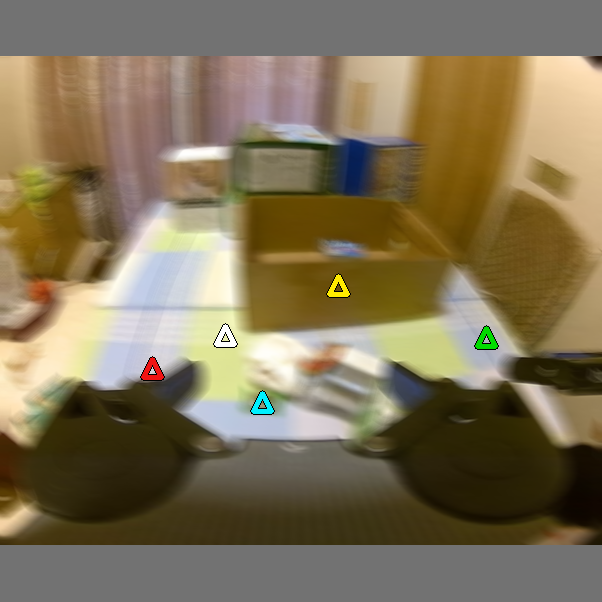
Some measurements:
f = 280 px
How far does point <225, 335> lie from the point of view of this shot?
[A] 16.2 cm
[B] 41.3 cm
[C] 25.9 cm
B
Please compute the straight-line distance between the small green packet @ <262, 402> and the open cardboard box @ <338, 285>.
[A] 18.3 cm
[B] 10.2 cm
A
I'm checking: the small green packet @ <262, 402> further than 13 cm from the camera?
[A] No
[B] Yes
B
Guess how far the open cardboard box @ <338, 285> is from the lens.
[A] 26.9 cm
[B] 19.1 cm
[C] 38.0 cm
C
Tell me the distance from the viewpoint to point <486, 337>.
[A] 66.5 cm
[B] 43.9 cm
B
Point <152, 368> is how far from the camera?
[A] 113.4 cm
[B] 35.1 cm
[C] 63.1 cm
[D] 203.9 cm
B
